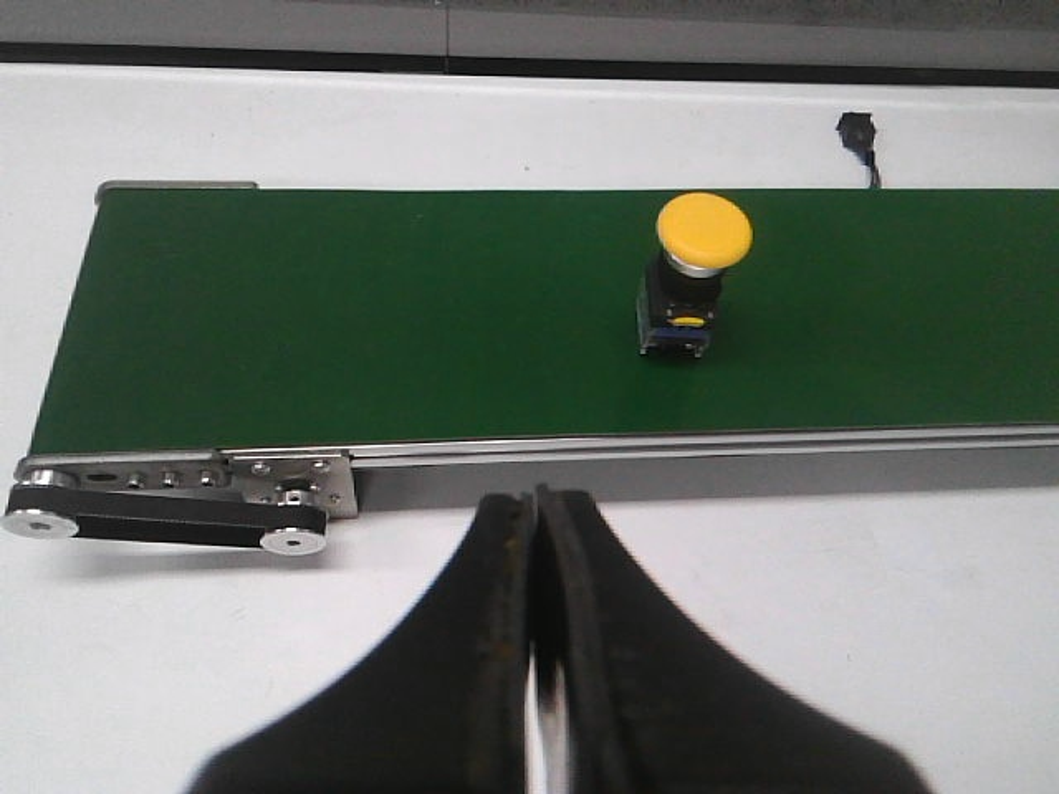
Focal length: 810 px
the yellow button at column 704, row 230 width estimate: 3.7 cm
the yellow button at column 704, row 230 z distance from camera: 32.7 cm
